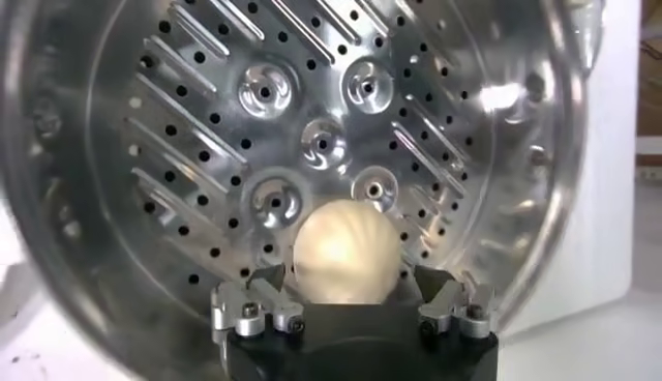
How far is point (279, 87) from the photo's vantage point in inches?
8.75

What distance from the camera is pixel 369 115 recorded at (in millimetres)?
243

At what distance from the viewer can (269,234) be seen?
0.24 m

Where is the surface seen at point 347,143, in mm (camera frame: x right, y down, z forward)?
(9, -35, 242)

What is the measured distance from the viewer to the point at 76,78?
0.553 ft

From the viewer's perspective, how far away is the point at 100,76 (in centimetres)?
18.1

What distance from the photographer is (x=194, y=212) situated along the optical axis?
0.714 ft

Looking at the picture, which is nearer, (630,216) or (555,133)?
(555,133)

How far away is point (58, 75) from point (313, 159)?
144mm

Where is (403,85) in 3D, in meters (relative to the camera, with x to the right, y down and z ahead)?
(0.050, -0.078, 0.247)

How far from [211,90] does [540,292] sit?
533 mm

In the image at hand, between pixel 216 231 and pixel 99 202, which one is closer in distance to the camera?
pixel 99 202

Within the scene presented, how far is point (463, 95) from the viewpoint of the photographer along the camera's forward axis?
263 millimetres

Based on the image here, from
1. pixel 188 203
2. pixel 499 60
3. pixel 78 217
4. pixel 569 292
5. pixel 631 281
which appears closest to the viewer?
pixel 78 217

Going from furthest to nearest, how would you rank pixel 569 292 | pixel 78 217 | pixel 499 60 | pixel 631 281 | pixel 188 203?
pixel 631 281
pixel 569 292
pixel 499 60
pixel 188 203
pixel 78 217

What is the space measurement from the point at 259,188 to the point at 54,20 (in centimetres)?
13.0

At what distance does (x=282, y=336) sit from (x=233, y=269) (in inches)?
4.32

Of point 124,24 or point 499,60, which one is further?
point 499,60

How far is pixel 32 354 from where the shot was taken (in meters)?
0.33

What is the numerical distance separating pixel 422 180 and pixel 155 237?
0.19 m

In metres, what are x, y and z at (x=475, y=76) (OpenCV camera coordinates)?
(0.107, -0.088, 0.258)

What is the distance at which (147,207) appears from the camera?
0.681 ft

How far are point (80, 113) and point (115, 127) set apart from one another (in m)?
0.02
